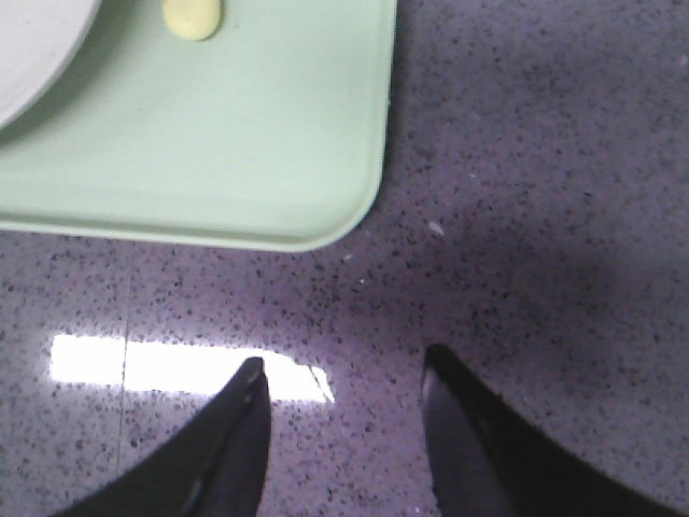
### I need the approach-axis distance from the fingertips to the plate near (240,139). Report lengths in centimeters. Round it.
12 cm

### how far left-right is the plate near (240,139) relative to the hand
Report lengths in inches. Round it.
left by 2 in

